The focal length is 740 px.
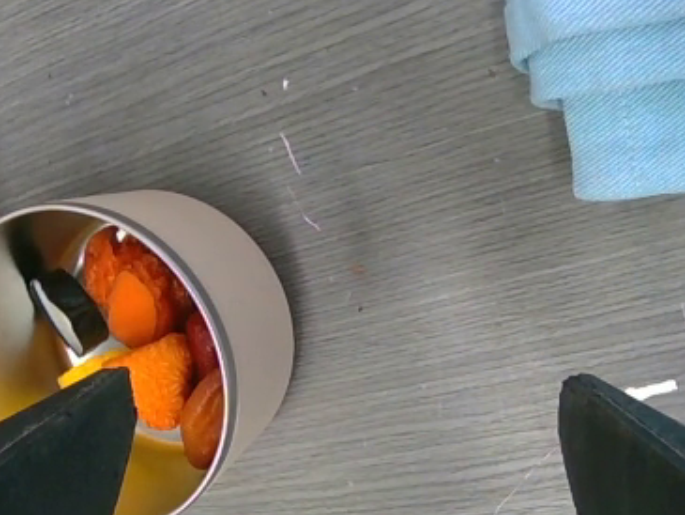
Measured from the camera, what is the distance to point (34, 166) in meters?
0.312

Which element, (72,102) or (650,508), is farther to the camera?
(72,102)

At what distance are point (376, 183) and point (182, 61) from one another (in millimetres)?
88

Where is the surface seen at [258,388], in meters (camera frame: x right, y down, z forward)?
(-0.028, 0.044, 0.248)

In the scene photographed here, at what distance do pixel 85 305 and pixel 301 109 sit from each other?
0.360ft

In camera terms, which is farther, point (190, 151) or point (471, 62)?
point (190, 151)

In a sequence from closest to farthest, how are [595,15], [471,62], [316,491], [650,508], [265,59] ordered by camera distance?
[650,508] < [595,15] < [471,62] < [265,59] < [316,491]

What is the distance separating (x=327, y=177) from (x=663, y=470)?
0.192 metres

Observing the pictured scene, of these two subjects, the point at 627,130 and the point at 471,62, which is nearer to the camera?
the point at 627,130

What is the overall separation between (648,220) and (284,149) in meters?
0.130

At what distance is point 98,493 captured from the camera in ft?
0.423

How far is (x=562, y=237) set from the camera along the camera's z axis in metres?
0.250

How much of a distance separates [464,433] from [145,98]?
0.177m

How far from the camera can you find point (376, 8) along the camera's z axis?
0.257 m

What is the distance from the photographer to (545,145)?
247mm

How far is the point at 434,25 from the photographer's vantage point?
25.2cm

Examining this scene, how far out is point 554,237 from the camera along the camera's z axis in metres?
0.251

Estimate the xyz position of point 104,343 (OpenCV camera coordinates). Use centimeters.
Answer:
(-9.5, 3.4, 29.4)

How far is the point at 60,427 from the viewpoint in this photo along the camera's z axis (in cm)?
11.4

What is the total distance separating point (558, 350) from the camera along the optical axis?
257mm

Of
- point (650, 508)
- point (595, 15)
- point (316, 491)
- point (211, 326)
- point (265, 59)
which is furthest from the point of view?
point (316, 491)

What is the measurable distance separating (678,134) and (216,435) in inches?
6.88

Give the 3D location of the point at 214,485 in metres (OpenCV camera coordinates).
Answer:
(-0.055, 0.098, 0.312)
